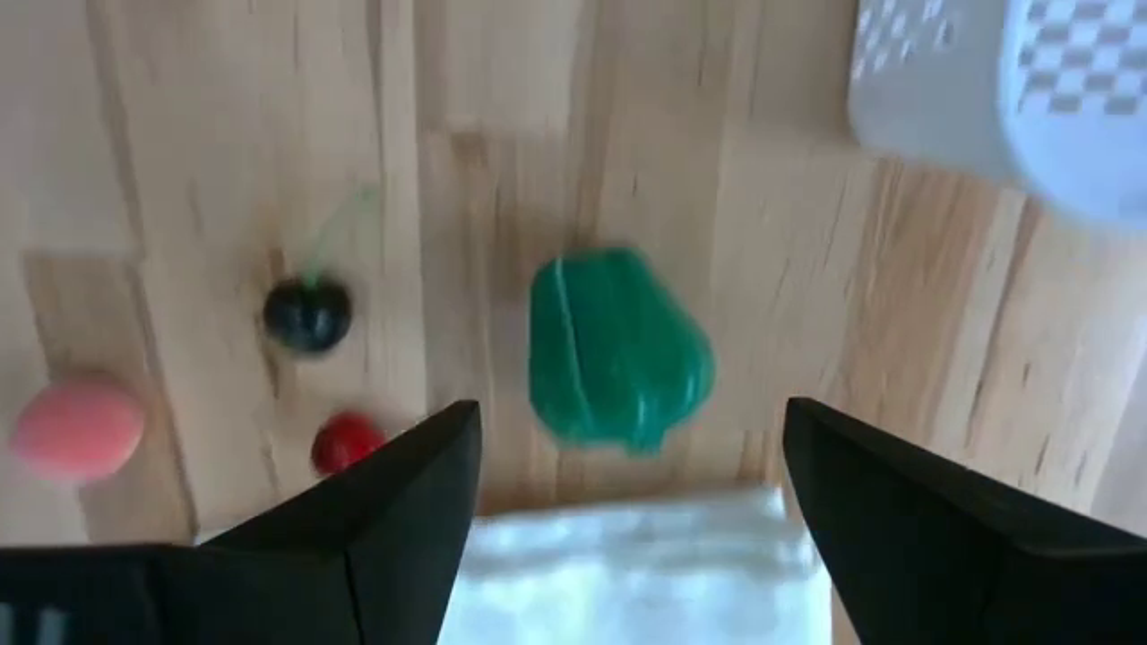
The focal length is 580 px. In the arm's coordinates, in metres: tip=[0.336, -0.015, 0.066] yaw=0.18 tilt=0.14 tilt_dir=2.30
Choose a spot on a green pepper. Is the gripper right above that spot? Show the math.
Green pepper: pixel (617, 350)
Going straight down, the gripper lands at: (638, 362)
Gap right in the image ≈ -0.006 m
Gap up in the image ≈ 0.003 m
Image right, in the arm's axes = (cos(yaw), sin(yaw)) = (cos(0.18), sin(0.18)) = (0.984, 0.179)
Image up, in the arm's axes = (-sin(yaw), cos(yaw)) = (-0.179, 0.984)
Move = gap right · image right + gap up · image up = -0.006 · (0.984, 0.179) + 0.003 · (-0.179, 0.984) = (-0.006, 0.002) m
Target = tip + move = (0.336, -0.015) + (-0.006, 0.002) = (0.330, -0.013) m
Distance to move = √((-0.006)² + 0.002²) = 0.006 m
Lined up (within 0.02 m)? 0.006 < 0.02, so yes
